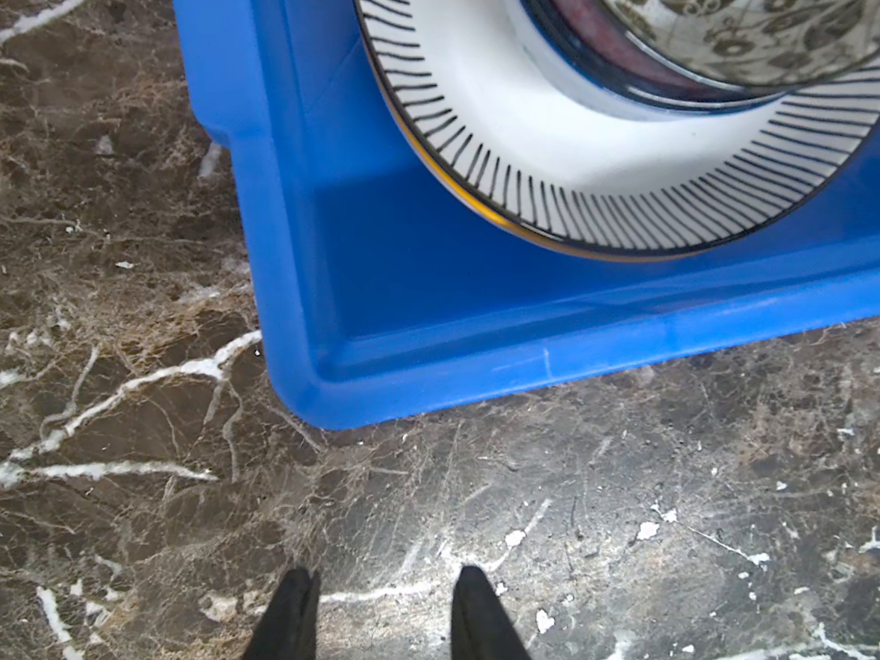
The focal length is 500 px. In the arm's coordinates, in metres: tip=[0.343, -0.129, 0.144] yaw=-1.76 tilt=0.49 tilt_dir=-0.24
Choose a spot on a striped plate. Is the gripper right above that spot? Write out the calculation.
Striped plate: at (600, 184)
Where the gripper would land: (369, 440)
Gap right in the image ≈ 0.089 m
Gap up in the image ≈ 0.099 m
Image right, in the arm's axes = (cos(yaw), sin(yaw)) = (cos(-1.76), sin(-1.76)) = (-0.188, -0.982)
Image up, in the arm's axes = (-sin(yaw), cos(yaw)) = (0.982, -0.188)
Move = gap right × image right + gap up × image up = 0.089 × (-0.188, -0.982) + 0.099 × (0.982, -0.188) = (0.080, -0.106) m
Target = tip + move = (0.343, -0.129) + (0.080, -0.106) = (0.423, -0.235) m
Length of the move = √(0.080² + (-0.106)²) = 0.133 m
Lined up (within 0.02 m)? 0.133 ≥ 0.02, so no
